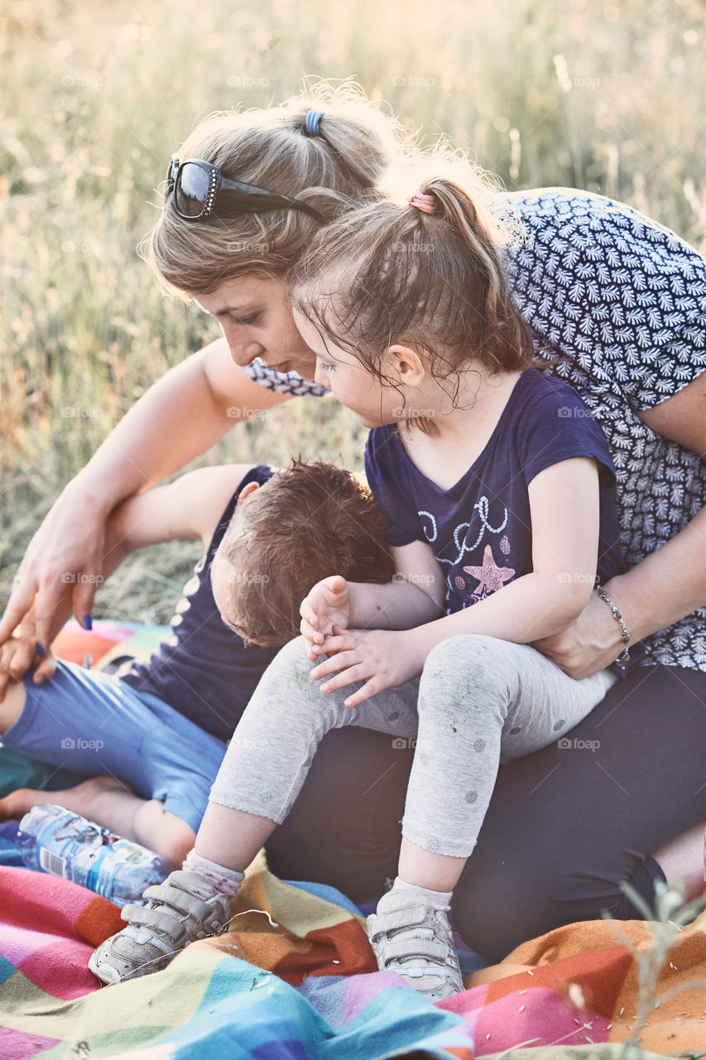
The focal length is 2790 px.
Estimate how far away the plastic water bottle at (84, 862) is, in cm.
296.8
